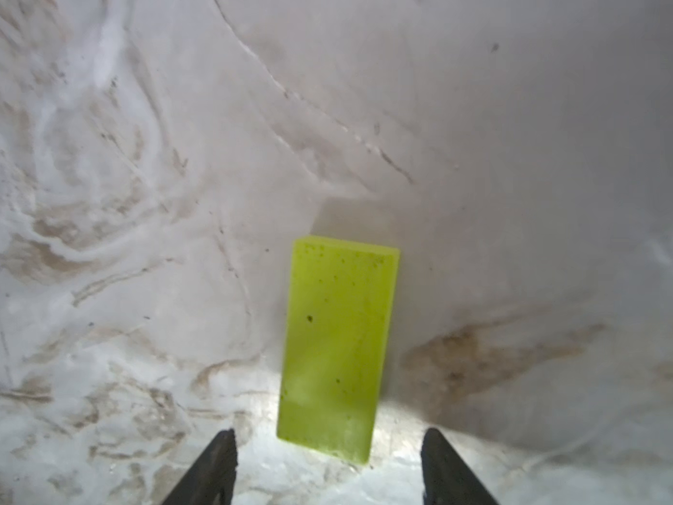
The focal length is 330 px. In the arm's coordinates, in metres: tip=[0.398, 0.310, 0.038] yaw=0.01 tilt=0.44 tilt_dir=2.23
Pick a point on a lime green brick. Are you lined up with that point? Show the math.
Lime green brick: pixel (337, 348)
Spot straight below the gripper: (331, 448)
Offset right in the picture ~ 0.001 m
Offset up in the picture ~ 0.029 m
Picture right, in the arm's axes = (cos(yaw), sin(yaw)) = (cos(0.01), sin(0.01)) = (1.000, 0.010)
Picture up, in the arm's axes = (-sin(yaw), cos(yaw)) = (-0.010, 1.000)
Move = offset right * picture right + offset up * picture up = 0.001 * (1.000, 0.010) + 0.029 * (-0.010, 1.000) = (0.001, 0.029) m
Goal = tip + move = (0.398, 0.310) + (0.001, 0.029) = (0.399, 0.339) m
Distance to move = sqrt(0.001**2 + 0.029**2) = 0.029 m
Lined up (within 0.02 m)? 0.029 >= 0.02, so no
